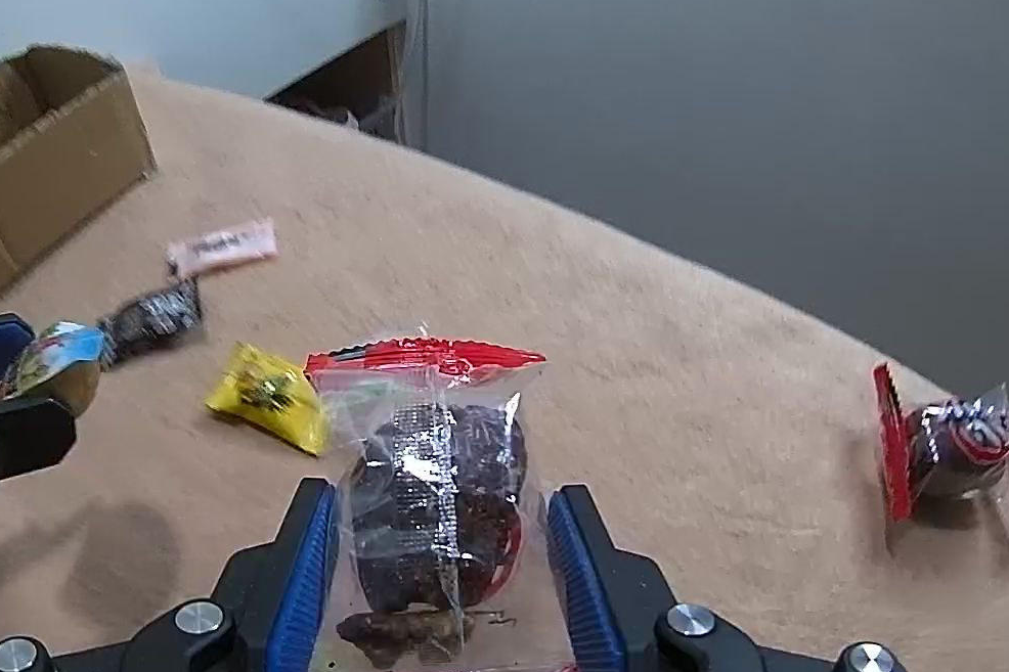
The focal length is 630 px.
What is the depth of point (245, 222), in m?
0.278
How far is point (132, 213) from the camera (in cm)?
29.3
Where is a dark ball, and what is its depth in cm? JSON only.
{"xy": [954, 445], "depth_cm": 14.9}
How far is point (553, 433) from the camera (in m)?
0.200
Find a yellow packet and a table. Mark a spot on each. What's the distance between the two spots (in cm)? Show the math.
Yellow packet: at (268, 394), depth ≈ 20.6 cm
Table: at (875, 597), depth ≈ 15.0 cm
Gap in the image plane ≈ 20.3 cm
Depth gap = 20.6 - 15.0 = 5.6 cm
Straight-line distance = √(gap in the image plane² + depth gap²) = √(20.3² + 5.6²) = 21.1 cm
